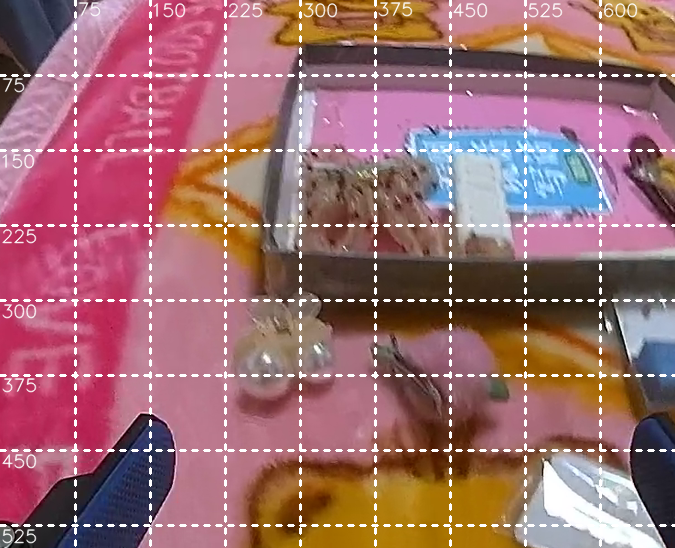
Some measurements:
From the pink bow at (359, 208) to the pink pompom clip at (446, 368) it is 9.8 cm.
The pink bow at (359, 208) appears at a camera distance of 27.3 cm.
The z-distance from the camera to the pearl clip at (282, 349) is 23.3 cm.
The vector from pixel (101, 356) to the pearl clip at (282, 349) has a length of 9.2 cm.
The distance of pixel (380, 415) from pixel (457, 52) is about 29.7 cm.
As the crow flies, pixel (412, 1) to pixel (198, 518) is 54.8 cm.
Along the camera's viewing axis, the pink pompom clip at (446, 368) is 20.9 cm out.
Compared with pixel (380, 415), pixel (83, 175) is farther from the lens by 12.4 cm.
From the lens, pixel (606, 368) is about 24.2 cm away.
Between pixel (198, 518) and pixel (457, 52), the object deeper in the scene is pixel (457, 52).
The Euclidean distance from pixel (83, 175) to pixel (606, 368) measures 33.8 cm.
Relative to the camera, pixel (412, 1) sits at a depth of 55.9 cm.
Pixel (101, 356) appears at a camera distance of 25.1 cm.
